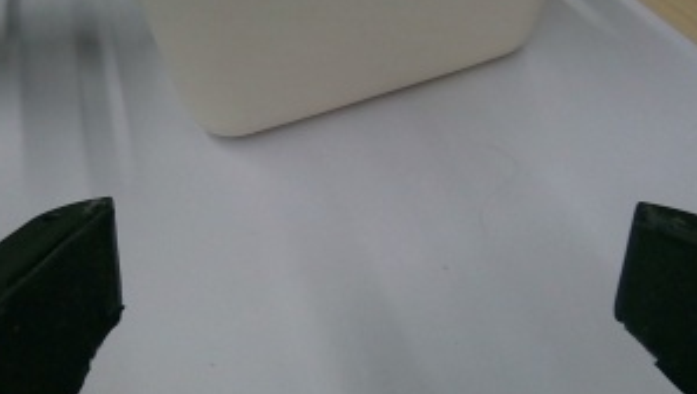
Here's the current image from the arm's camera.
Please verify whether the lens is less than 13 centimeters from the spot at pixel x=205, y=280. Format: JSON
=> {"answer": false}
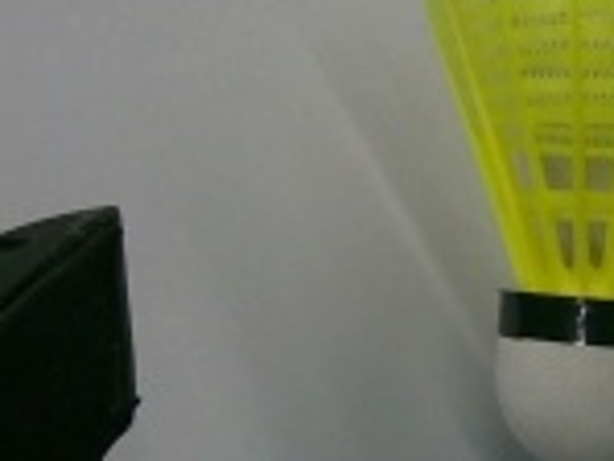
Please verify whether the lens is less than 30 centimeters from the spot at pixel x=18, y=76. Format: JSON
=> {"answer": true}
